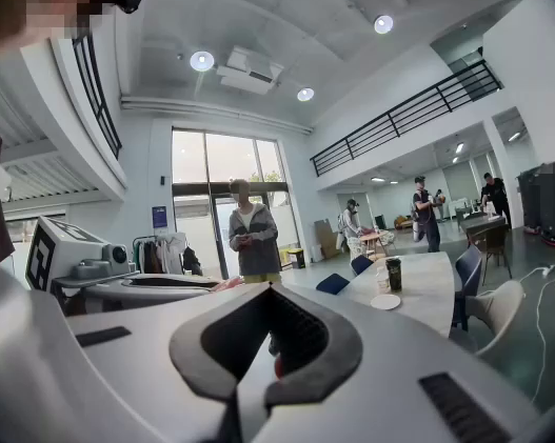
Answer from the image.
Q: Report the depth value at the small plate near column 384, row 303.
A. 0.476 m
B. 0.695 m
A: B
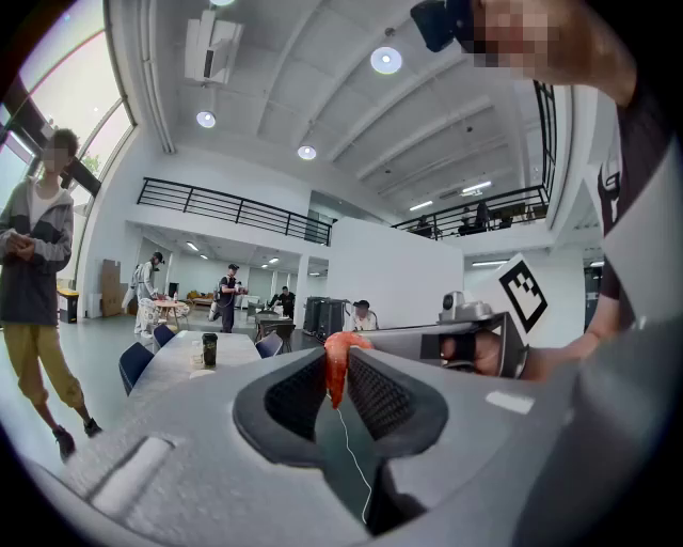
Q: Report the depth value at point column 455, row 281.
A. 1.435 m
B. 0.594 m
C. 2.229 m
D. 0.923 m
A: C
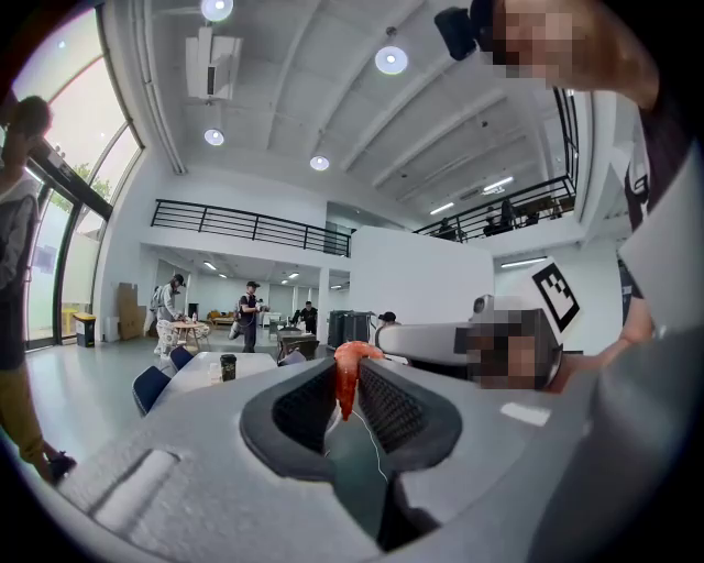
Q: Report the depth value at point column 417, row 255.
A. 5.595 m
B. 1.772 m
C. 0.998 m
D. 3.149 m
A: D
